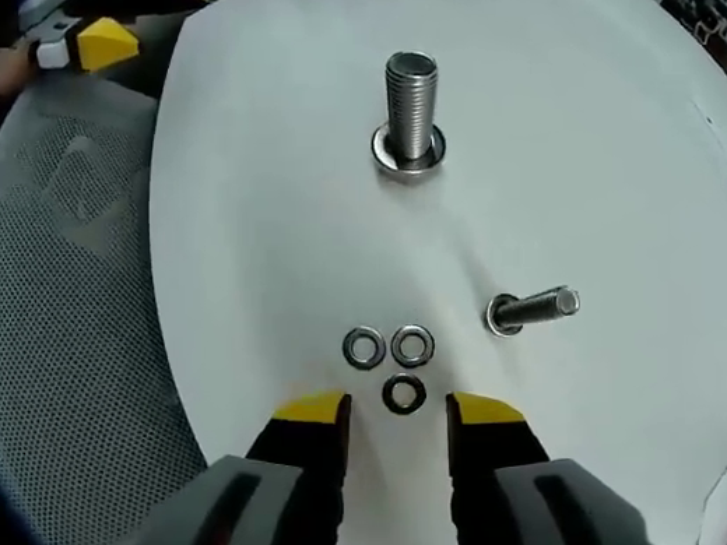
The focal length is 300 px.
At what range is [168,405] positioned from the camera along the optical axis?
0.148m

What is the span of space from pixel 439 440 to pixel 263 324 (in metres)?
0.102

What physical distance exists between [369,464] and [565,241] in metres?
0.153

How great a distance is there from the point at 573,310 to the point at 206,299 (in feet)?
0.550

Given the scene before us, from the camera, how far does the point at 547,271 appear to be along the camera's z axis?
0.129 metres

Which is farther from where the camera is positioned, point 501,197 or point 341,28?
point 341,28

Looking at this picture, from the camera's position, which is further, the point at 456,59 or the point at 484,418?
the point at 456,59

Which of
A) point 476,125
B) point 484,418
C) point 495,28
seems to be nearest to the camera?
point 484,418

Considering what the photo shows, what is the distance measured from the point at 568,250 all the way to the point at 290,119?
184mm

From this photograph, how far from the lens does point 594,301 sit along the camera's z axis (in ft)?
0.400

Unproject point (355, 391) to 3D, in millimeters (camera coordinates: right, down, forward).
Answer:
(-4, 55, 129)

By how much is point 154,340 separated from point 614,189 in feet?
1.054

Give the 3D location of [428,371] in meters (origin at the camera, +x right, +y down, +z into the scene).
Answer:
(0.029, 0.045, 0.127)

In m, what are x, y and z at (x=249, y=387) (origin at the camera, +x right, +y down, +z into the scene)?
(-0.059, 0.059, 0.135)

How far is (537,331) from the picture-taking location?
0.407ft

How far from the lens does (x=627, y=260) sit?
12.3cm

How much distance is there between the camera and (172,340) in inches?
5.75

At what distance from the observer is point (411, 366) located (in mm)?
128

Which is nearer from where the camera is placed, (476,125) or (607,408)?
(607,408)

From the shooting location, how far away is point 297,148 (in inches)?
6.38

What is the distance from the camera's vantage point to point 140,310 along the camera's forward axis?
6.40 inches

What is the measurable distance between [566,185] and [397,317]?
0.125 m

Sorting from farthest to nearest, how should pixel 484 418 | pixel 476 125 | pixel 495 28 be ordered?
1. pixel 495 28
2. pixel 476 125
3. pixel 484 418
